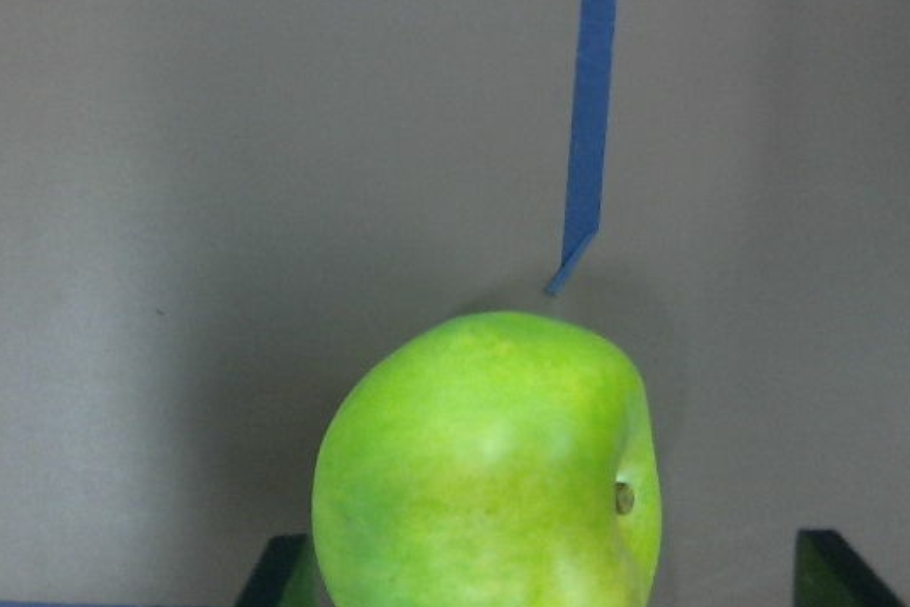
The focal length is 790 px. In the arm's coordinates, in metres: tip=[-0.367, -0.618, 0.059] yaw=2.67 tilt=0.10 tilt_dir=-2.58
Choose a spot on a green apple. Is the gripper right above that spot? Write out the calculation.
Green apple: pixel (489, 492)
Spot straight below the gripper: (548, 549)
Offset right in the picture ≈ -0.012 m
Offset up in the picture ≈ 0.012 m
Picture right, in the arm's axes = (cos(yaw), sin(yaw)) = (cos(2.67), sin(2.67)) = (-0.891, 0.454)
Picture up, in the arm's axes = (-sin(yaw), cos(yaw)) = (-0.454, -0.891)
Move = offset right × picture right + offset up × picture up = -0.012 × (-0.891, 0.454) + 0.012 × (-0.454, -0.891) = (0.005, -0.016) m
Goal = tip + move = (-0.367, -0.618) + (0.005, -0.016) = (-0.362, -0.634) m
Length of the move = √(0.005² + (-0.016)²) = 0.017 m
Lined up (within 0.02 m)? 0.017 < 0.02, so yes
